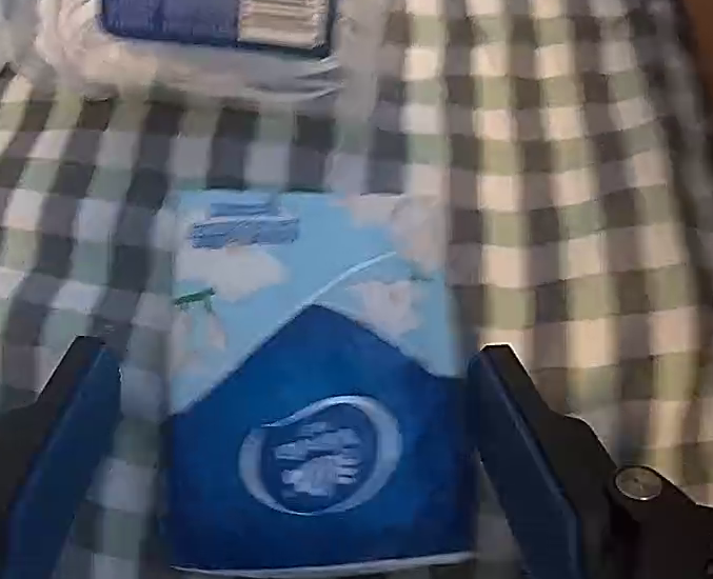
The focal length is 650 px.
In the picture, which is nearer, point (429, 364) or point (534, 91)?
point (429, 364)

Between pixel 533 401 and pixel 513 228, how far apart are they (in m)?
0.06

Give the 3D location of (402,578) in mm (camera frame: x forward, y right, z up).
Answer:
(121, 10, -58)

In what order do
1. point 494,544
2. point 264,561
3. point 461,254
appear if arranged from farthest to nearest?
point 461,254
point 494,544
point 264,561

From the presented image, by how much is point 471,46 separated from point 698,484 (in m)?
0.13

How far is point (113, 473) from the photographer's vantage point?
0.12 m

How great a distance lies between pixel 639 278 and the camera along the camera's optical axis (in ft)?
0.46

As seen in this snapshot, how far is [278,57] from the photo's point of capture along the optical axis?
12.2cm

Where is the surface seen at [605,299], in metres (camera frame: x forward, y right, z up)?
(0.138, 0.055, -0.004)

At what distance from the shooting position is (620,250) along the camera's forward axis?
142mm

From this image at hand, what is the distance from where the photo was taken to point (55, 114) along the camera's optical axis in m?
0.15

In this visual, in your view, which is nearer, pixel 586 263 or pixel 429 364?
pixel 429 364

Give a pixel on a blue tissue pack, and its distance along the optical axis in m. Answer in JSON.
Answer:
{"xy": [321, 385], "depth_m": 0.112}

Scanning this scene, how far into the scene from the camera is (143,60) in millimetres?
125

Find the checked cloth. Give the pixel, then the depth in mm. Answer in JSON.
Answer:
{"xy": [558, 64], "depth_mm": 165}

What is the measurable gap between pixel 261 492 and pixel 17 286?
2.97 inches

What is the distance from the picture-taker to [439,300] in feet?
0.41

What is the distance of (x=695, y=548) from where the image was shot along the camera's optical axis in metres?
0.07

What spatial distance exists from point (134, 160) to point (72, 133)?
0.02 m
